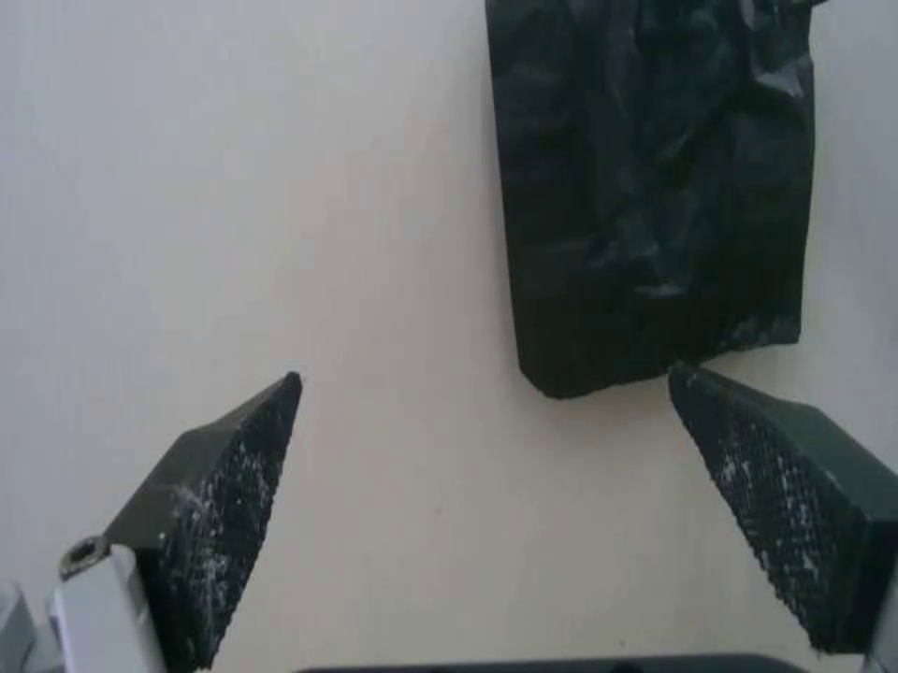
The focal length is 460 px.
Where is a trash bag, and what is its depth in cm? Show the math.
Location: (656, 118)
Endpoints: (503, 199), (809, 199)
Apparent span = 809 - 503 = 306 px
True span ≈ 29.0 cm
Distance = focal length · true span / apparent span = 460 · 29.0 / 306 = 43.6 cm
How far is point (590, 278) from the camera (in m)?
0.440
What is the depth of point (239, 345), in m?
0.483
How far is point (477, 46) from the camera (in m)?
0.441
